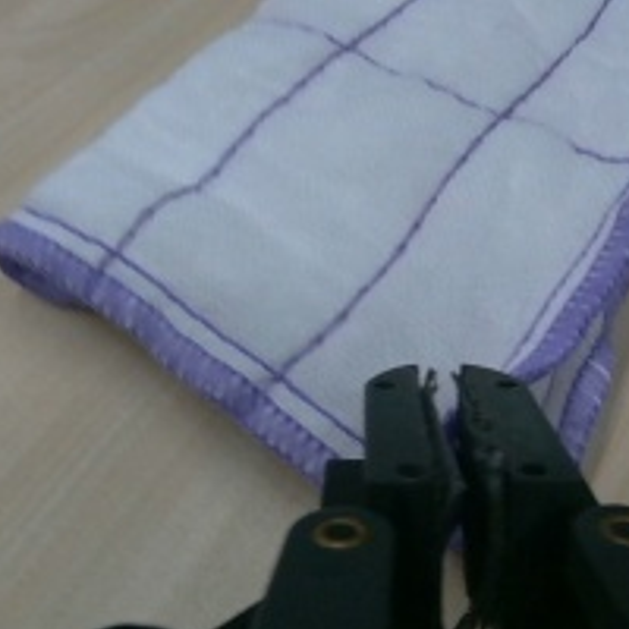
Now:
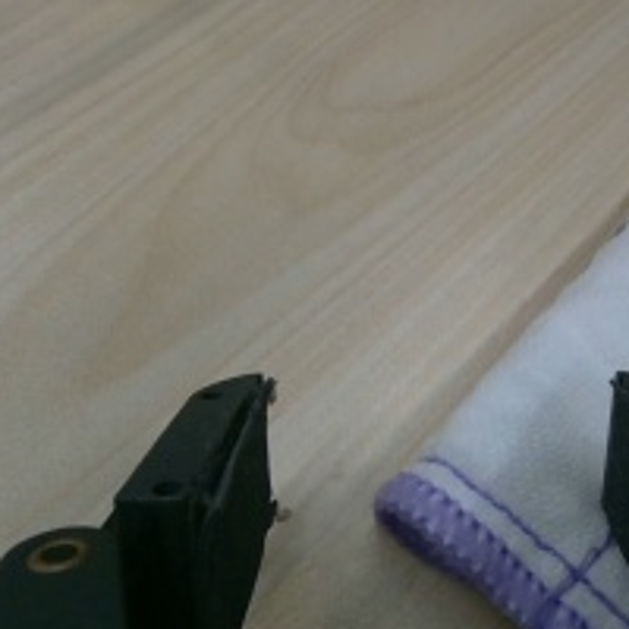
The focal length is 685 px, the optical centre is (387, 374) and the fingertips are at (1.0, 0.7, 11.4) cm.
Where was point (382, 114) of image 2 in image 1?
[54, 32]
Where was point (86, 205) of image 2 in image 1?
out of view
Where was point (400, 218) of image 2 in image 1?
[59, 96]
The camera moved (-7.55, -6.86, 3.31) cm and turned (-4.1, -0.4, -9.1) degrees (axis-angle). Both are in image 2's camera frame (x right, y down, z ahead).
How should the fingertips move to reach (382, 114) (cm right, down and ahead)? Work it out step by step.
Match in image 1: (54, 32)
Lens distortion: small
With the camera's turn undone = (54, 32) rotated by (4.1, 0.4, 9.1) degrees = (110, -81)
Shift in x = 110 - 382 = -272 px
Pixels from centre = 110 - 387 = -277 px
Depth = (focal length · move right - pixels from centre · move ahead) / shift = (685 · (-7.55) - (-277) · 3.31) / (-272) = (-5171.75 - (-916.87)) / (-272) = -4254.88 / (-272) = 15.6 cm
Right of the camera = (x - centre x) · depth / focal length = (382 - 387) · 15.6 / 685 = -0.1 cm
Down from the camera = (y - centre y) · depth / focal length = (114 - 374) · 15.6 / 685 = -5.9 cm
Offset = (right, down, depth) - fingertips = (-0.1, -5.9, 15.6) - (1.0, 0.7, 11.4) = (-1.1, -6.6, 4.2) cm
Between the fingers? no
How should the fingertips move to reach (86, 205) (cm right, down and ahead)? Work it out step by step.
Match in image 1: out of view, so can't triangulate
Depth ≈ 14.8 cm
Right of the camera = (x - centre x) · depth / focal length = (86 - 387) · 14.8 / 685 = -6.5 cm
Down from the camera = (y - centre y) · depth / focal length = (205 - 374) · 14.8 / 685 = -3.7 cm
Offset = (right, down, depth) - fingertips = (-6.5, -3.7, 14.8) - (1.0, 0.7, 11.4) = (-7.5, -4.4, 3.4) cm
Between the fingers? no
